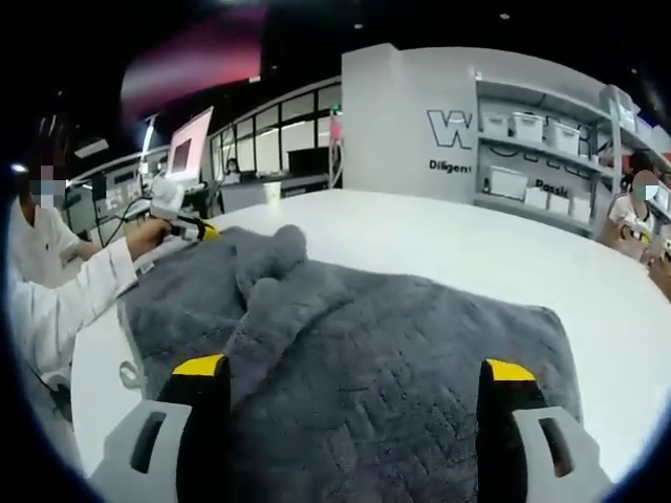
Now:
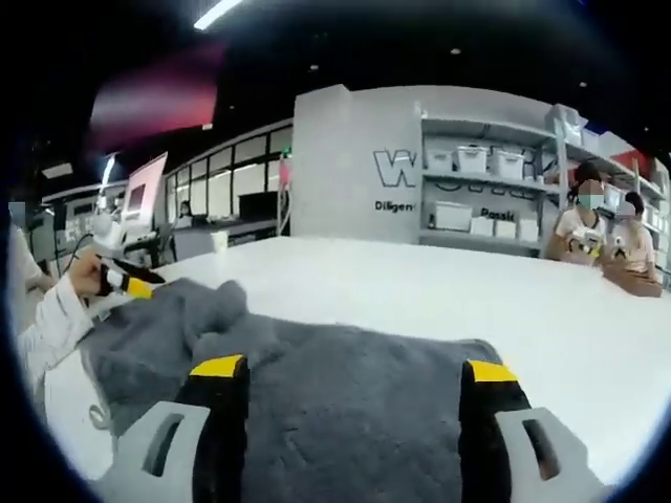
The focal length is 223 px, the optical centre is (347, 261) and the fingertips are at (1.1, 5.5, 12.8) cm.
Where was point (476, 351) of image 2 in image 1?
[544, 321]
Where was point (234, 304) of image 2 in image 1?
[292, 250]
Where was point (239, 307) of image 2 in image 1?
[298, 253]
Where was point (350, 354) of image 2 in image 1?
[421, 308]
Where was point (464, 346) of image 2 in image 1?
[533, 313]
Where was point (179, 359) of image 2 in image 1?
[230, 307]
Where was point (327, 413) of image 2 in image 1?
[400, 369]
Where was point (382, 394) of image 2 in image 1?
[455, 353]
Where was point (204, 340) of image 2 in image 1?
[260, 286]
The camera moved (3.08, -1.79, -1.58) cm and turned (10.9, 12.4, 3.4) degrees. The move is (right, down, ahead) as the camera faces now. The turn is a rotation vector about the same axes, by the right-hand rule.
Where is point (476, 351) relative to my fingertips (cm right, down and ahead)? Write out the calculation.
Match in image 1: (544, 321)
Lens distortion: too large to triangulate
Estimated depth ≈ 22.2 cm
Right of the camera ≈ 15.7 cm
Down from the camera ≈ 11.0 cm
Offset = (right, down, depth) - fingertips = (15.7, 11.0, 22.2) - (1.1, 5.5, 12.8) = (14.6, 5.5, 9.4) cm
Would closing now pinch that exact spot? no
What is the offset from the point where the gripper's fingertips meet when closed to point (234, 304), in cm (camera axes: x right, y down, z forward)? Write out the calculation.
Match in image 1: (292, 250)
Lens distortion: too large to triangulate
Estimated depth ≈ 30.3 cm
Right of the camera ≈ -17.3 cm
Down from the camera ≈ 6.6 cm
Offset = (right, down, depth) - fingertips = (-17.3, 6.6, 30.3) - (1.1, 5.5, 12.8) = (-18.4, 1.1, 17.5) cm
Would closing now pinch that exact spot? no
